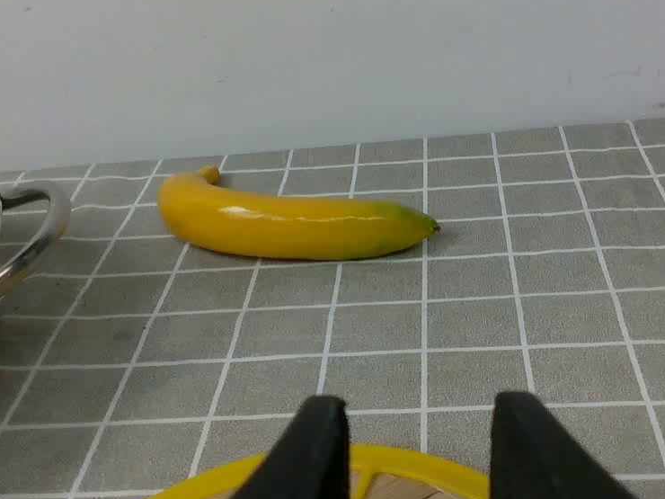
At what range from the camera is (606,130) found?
0.522 meters

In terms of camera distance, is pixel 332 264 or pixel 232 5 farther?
pixel 232 5

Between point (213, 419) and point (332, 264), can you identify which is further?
point (332, 264)

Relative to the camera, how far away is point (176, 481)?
0.333 meters

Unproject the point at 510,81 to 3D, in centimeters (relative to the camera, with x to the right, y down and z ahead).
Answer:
(11.7, -11.0, 52.6)

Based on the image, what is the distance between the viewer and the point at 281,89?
1.795 feet

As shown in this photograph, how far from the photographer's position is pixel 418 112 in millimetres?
547

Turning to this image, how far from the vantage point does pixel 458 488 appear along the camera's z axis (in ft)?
0.946

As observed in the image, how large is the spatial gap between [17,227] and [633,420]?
0.374 metres

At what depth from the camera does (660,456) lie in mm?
304

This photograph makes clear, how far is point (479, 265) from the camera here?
42.2cm

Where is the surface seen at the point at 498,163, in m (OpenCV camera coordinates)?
(0.105, -0.055, 0.508)

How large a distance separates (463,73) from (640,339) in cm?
23.4

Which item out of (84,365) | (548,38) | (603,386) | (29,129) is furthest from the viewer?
(29,129)

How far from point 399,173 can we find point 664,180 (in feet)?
0.524

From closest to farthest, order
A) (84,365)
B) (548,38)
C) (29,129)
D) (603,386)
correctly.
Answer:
1. (603,386)
2. (84,365)
3. (548,38)
4. (29,129)

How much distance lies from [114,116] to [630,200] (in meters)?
0.346

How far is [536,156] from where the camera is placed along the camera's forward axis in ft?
1.665

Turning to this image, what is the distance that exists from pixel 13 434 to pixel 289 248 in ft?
0.519

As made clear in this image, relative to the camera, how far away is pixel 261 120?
0.563 meters

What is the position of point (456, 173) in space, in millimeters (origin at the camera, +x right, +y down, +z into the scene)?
(78, -47, 505)

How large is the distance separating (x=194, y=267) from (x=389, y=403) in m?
0.161

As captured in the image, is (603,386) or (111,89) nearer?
(603,386)
